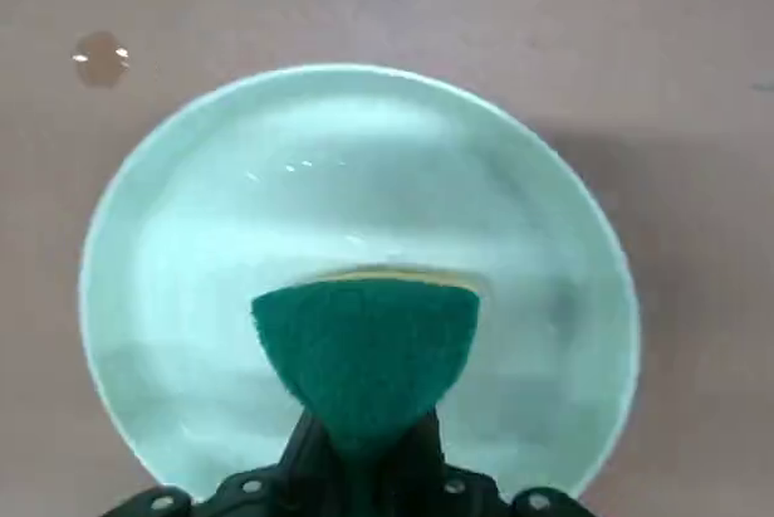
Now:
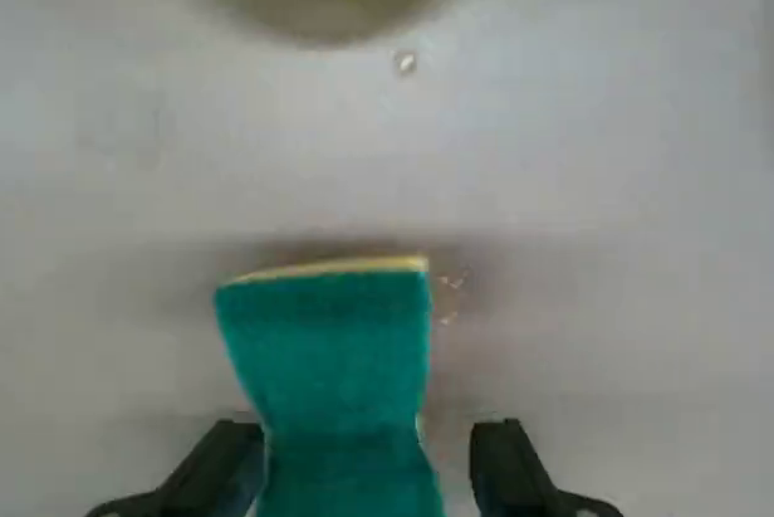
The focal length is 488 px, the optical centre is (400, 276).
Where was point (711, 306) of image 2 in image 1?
[80, 503]
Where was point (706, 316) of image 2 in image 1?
[78, 509]
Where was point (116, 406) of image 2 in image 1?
out of view
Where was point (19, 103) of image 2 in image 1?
out of view
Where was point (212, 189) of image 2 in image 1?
out of view
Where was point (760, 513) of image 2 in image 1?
out of view
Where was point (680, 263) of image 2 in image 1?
[46, 469]
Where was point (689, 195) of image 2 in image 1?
[40, 423]
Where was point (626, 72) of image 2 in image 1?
out of view
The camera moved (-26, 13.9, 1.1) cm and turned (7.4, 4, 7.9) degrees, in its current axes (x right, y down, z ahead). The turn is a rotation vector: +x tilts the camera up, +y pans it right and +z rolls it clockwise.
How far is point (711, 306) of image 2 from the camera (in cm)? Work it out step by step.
Same point in image 1: (80, 503)
Lens distortion: small
With the camera's turn undone = (80, 503) rotated by (-7.4, -4, -7.9) degrees = (44, 651)
Shift in x = 44 − 711 = -667 px
Pixels from centre = 44 − 400 = -356 px
Depth = (focal length × move right − pixels from centre × move ahead) ÷ shift = (488 × (-26) − (-356) × 1.1) ÷ (-667) = (-12688 − (-391.6)) ÷ (-667) = -12296.4 ÷ (-667) = 18.4 cm
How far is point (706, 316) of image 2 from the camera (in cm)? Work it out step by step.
Same point in image 1: (78, 509)
Lens distortion: small
With the camera's turn undone = (78, 509) rotated by (-7.4, -4, -7.9) degrees = (42, 659)
Shift in x = 42 − 706 = -664 px
Pixels from centre = 42 − 400 = -358 px
Depth = (focal length × move right − pixels from centre × move ahead) ÷ shift = (488 × (-26) − (-358) × 1.1) ÷ (-664) = (-12688 − (-393.8)) ÷ (-664) = -12294.2 ÷ (-664) = 18.5 cm
